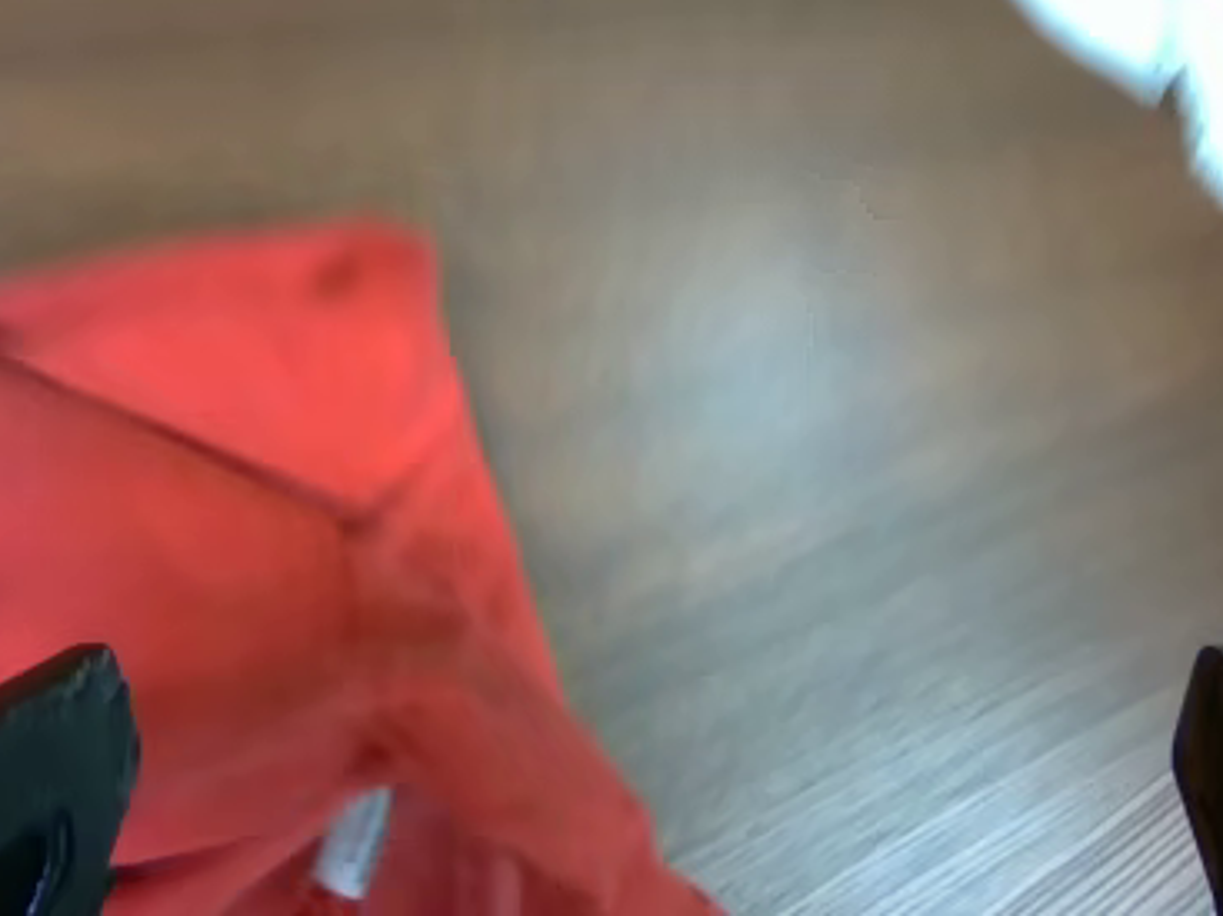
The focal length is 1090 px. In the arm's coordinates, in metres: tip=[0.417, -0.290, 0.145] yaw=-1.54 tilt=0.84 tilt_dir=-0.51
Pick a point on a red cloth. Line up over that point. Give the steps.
Red cloth: pixel (141, 461)
Going straight down, the gripper lands at: (340, 636)
Offset right in the image ≈ -0.034 m
Offset up in the image ≈ 0.027 m
Image right, in the arm's axes = (cos(yaw), sin(yaw)) = (cos(-1.54), sin(-1.54)) = (0.031, -1.000)
Image up, in the arm's axes = (-sin(yaw), cos(yaw)) = (1.000, 0.031)
Move = offset right · image right + offset up · image up = -0.034 · (0.031, -1.000) + 0.027 · (1.000, 0.031) = (0.026, 0.035) m
Target = tip + move = (0.417, -0.290) + (0.026, 0.035) = (0.443, -0.255) m
Length of the move = √(0.026² + 0.035²) = 0.044 m
Lined up before moving (within 0.02 m)? 0.044 ≥ 0.02, so no
